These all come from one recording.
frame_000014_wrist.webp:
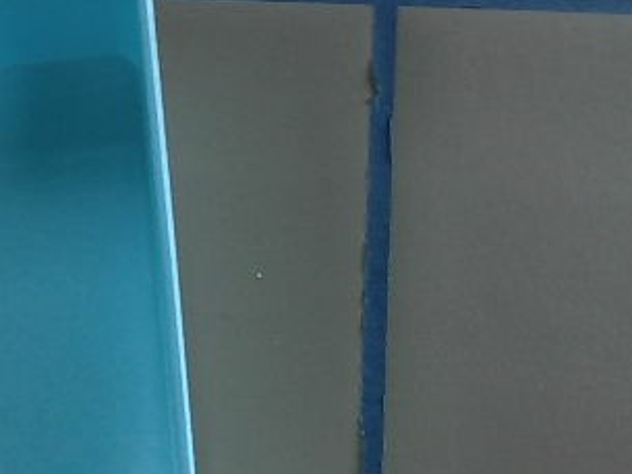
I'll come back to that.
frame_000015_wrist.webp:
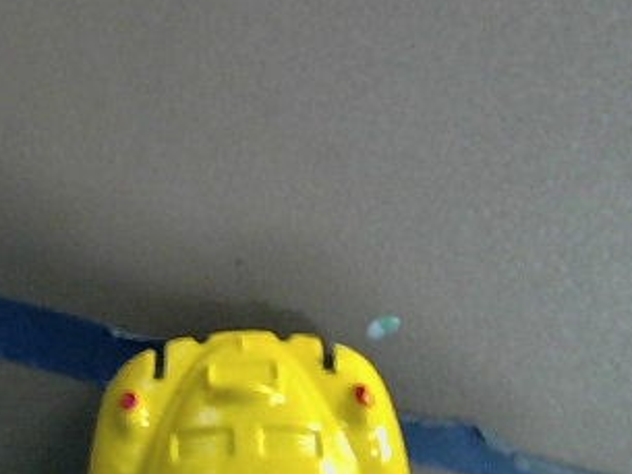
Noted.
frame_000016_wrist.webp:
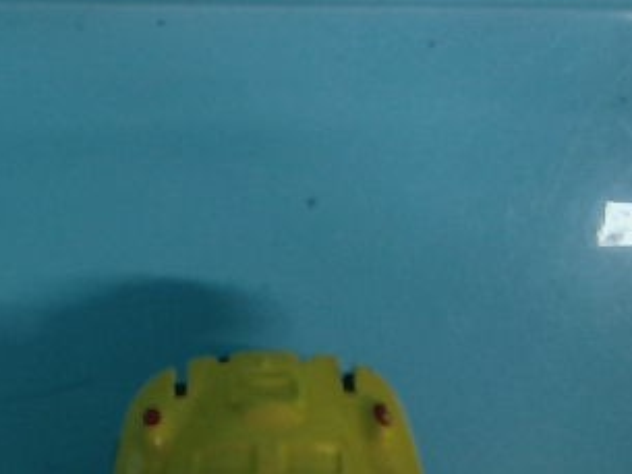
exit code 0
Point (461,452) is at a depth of 0.18 metres.
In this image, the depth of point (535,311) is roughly 0.17 metres.
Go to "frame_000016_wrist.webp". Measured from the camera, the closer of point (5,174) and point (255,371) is point (255,371).
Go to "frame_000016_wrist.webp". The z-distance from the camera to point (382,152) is 0.16 metres.
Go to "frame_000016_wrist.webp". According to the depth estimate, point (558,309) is 0.17 metres from the camera.
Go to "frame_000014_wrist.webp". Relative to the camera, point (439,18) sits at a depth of 0.42 metres.
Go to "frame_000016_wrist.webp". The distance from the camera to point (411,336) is 0.17 metres.
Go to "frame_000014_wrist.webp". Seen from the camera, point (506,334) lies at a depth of 0.42 metres.
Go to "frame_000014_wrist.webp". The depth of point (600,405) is 0.42 metres.
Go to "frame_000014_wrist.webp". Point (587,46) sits 0.42 metres from the camera.
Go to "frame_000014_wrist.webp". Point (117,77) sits 0.40 metres from the camera.
